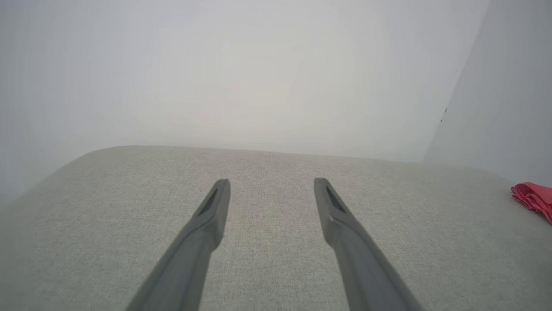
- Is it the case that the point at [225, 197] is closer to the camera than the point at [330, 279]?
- yes
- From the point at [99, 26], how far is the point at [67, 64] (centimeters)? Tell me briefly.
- Around 13.9 centimetres, point to point.
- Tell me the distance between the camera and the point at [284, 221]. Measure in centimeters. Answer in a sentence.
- The point at [284, 221] sits about 28.7 centimetres away.
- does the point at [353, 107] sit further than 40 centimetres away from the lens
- yes
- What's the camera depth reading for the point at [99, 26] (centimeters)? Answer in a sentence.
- The camera is 49.0 centimetres from the point at [99, 26].
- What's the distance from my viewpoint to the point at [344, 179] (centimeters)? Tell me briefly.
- Estimated at 40.0 centimetres.
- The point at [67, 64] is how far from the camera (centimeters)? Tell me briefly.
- 52.0 centimetres or so.
